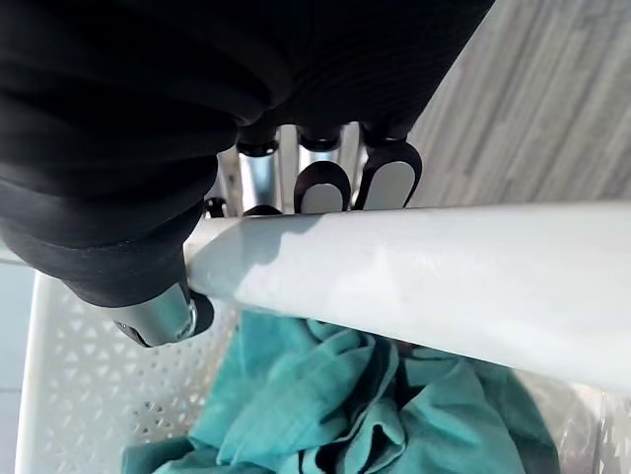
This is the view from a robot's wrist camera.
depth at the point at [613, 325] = 49 millimetres.
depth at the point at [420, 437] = 122 millimetres.
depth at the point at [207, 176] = 61 millimetres.
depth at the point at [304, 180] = 100 millimetres.
